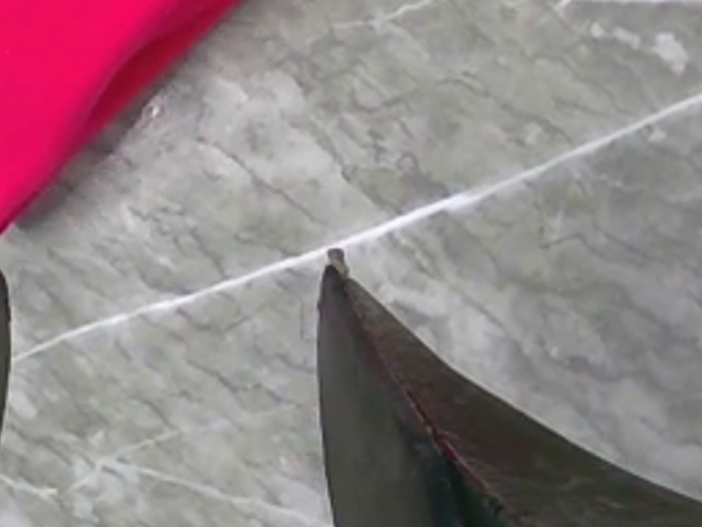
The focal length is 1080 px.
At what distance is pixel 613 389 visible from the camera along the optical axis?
0.867 ft

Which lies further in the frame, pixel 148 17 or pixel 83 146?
pixel 83 146

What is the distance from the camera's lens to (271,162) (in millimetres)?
263

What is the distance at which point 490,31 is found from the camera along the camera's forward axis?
0.812ft

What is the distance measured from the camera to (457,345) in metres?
0.267

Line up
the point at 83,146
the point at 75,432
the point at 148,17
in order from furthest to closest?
the point at 75,432, the point at 83,146, the point at 148,17

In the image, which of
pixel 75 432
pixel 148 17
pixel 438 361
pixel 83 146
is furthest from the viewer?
pixel 75 432

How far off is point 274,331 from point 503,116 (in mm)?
78

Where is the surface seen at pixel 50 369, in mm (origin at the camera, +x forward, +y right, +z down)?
(287, -81, 29)

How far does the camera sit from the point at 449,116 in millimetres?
254

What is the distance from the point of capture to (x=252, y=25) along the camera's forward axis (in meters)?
0.255

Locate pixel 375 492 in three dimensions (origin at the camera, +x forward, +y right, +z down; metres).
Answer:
(0.102, 0.002, 0.021)

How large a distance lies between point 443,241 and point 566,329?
0.113 ft

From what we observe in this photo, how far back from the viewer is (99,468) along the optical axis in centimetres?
29.2

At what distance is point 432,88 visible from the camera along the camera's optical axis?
253mm

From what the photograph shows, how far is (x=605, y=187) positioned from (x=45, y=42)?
0.134 meters

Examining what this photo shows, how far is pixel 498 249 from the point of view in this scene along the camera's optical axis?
26.0cm

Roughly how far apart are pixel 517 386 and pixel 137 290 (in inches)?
3.82

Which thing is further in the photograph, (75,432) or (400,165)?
(75,432)

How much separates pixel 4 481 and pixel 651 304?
0.177m

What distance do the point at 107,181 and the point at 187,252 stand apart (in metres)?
0.027

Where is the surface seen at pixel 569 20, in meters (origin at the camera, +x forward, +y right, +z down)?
(0.244, 0.048, -0.054)

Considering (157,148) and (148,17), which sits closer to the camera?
(148,17)
